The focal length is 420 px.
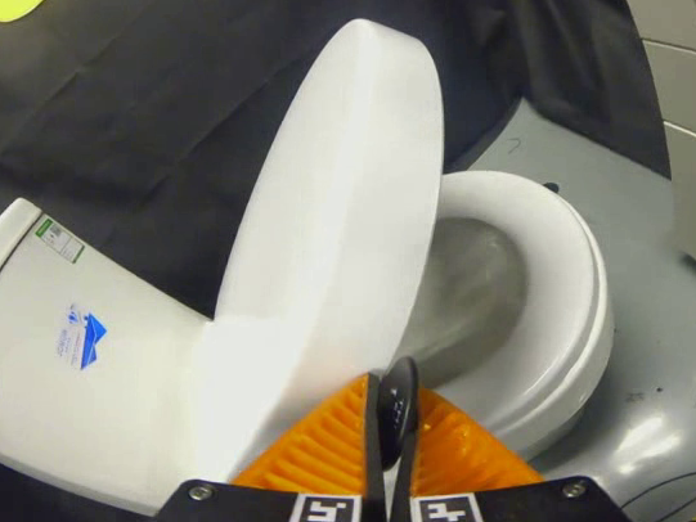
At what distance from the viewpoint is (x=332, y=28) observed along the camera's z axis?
2.997 ft

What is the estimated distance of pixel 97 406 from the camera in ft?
1.144

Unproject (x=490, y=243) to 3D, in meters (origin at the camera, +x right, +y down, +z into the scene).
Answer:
(0.146, -0.018, 0.409)

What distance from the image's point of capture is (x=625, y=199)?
79.7cm

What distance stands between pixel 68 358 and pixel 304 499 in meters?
0.414

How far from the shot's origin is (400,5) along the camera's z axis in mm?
917

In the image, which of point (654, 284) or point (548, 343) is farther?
point (654, 284)

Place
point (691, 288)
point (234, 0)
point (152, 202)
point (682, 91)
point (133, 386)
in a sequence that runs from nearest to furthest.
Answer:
point (682, 91) < point (133, 386) < point (691, 288) < point (234, 0) < point (152, 202)

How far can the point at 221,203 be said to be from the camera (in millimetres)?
1096

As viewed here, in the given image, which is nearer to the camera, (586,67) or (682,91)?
(682,91)

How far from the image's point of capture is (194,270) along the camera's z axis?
3.873 feet

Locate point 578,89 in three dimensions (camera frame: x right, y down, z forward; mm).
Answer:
(641, -534, 931)

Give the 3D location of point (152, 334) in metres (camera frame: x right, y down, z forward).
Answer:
(-0.247, 0.115, 0.476)

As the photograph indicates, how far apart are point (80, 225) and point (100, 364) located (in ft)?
2.619

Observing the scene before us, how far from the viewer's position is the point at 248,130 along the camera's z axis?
1008mm

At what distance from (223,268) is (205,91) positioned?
0.577m

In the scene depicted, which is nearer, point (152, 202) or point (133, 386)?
point (133, 386)

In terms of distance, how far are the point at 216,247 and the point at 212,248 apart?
0.041ft

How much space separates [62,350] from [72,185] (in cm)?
78.1

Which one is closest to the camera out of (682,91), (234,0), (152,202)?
(682,91)

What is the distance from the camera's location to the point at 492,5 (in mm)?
926

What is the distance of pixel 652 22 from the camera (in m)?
0.240

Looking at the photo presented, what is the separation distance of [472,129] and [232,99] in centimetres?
73.5
